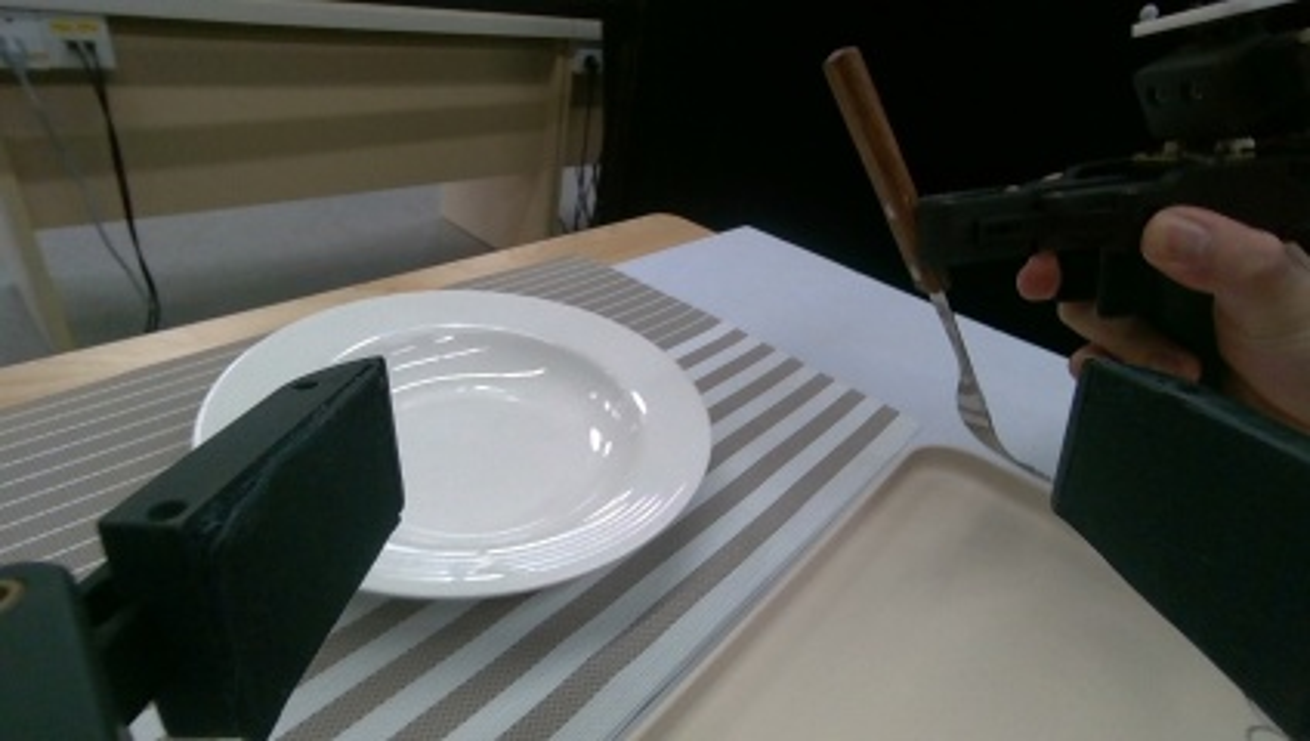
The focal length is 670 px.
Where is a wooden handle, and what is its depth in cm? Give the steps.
Pixel: (845, 69)
Opposite edges: (837, 50), (938, 292)
Apparent size = sqrt((938 - 837)^2 + (292 - 50)^2) = 262 px
Actual size ≈ 9.9 cm
Distance = focal length * actual size / apparent size = 670 * 9.9 / 262 = 25.3 cm
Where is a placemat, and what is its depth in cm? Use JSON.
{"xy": [542, 665], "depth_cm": 23.5}
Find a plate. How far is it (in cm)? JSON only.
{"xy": [551, 421], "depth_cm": 34.6}
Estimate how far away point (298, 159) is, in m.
1.434
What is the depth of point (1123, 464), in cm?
8.6
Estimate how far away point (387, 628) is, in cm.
23.7
